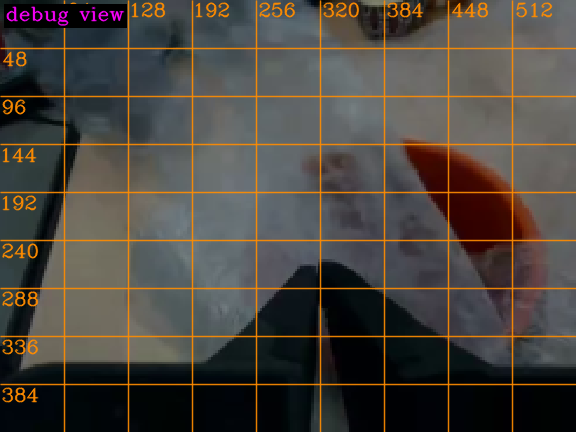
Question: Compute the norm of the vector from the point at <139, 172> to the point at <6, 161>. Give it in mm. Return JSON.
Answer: {"answer_mm": 208}

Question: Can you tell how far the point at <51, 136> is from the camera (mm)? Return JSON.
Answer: {"answer_mm": 448}

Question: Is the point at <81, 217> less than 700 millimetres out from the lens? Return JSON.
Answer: {"answer": true}

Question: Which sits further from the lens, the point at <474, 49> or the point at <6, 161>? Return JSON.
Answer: {"answer": "point at <6, 161>"}

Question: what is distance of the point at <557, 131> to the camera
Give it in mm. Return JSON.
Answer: {"answer_mm": 252}

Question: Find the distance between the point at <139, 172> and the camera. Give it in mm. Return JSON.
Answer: {"answer_mm": 355}

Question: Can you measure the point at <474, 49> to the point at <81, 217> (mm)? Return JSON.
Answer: {"answer_mm": 366}

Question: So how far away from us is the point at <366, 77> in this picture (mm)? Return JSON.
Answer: {"answer_mm": 342}

